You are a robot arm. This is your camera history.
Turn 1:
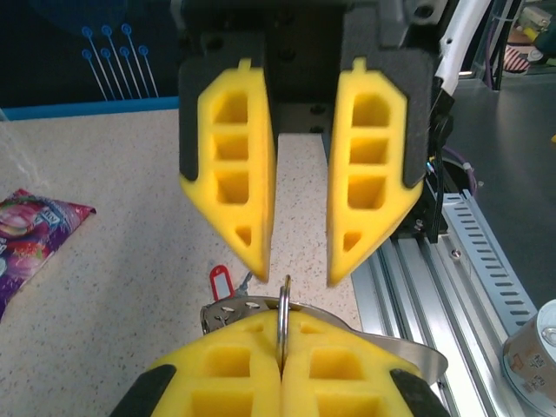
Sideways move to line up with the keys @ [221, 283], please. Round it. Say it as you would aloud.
Left by seven centimetres

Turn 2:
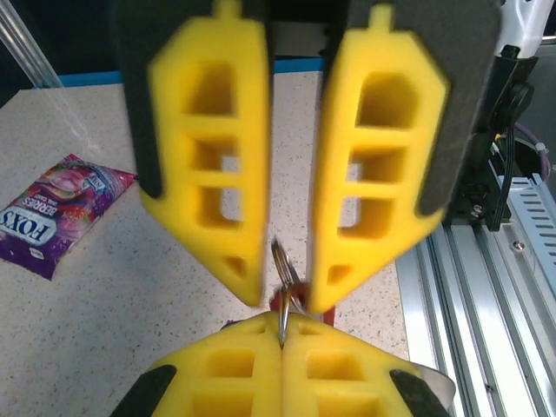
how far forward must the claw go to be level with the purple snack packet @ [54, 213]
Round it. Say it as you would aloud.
Twenty-nine centimetres

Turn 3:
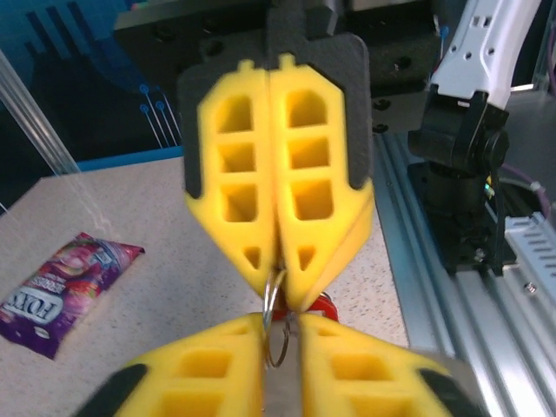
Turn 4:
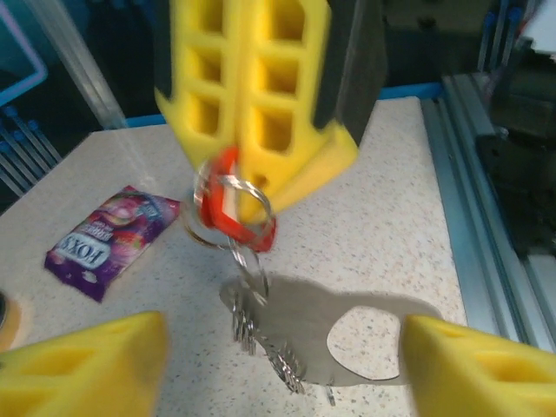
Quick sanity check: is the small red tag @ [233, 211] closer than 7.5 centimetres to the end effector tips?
Yep

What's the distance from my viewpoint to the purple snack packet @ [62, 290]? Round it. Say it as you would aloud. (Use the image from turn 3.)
Forty-one centimetres

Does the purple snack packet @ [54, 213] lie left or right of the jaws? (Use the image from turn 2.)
Left

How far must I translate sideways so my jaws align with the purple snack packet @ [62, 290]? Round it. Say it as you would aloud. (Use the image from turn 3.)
Left by twenty-seven centimetres

